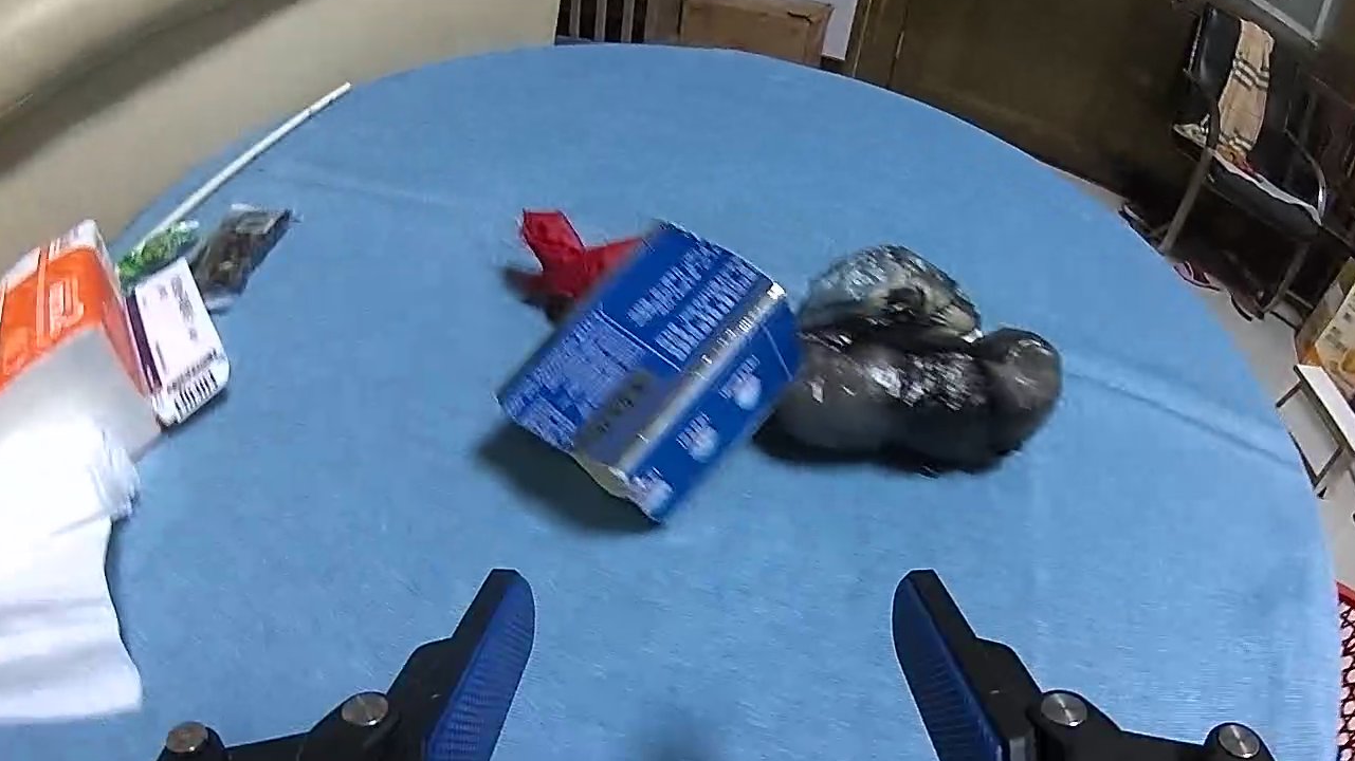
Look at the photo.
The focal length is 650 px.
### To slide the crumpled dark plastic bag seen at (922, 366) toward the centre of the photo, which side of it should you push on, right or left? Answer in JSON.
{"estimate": "right"}

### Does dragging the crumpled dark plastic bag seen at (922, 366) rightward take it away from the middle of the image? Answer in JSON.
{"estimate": "yes"}

